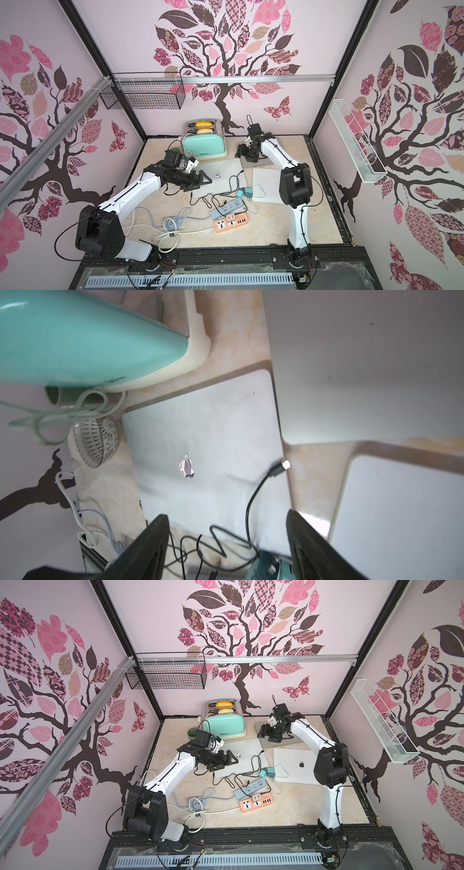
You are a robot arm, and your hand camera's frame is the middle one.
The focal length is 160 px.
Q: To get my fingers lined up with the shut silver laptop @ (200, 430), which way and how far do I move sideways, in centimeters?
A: 4.0 to the left
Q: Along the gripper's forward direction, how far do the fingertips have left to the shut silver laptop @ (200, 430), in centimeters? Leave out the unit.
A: 14.6
